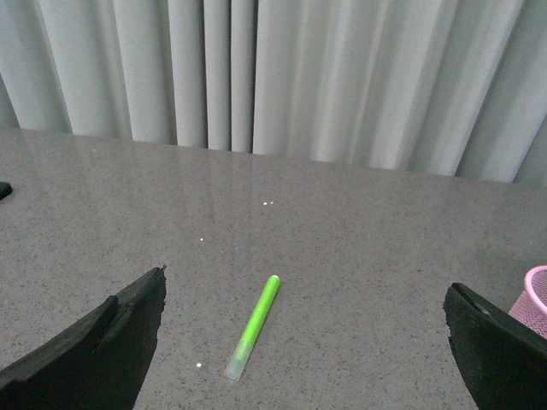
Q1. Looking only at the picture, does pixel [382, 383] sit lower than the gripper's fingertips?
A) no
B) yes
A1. B

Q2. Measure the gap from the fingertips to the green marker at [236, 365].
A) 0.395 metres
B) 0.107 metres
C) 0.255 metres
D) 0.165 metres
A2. C

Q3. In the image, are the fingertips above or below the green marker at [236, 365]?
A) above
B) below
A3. A

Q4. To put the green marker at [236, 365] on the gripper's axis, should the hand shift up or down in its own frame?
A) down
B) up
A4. A

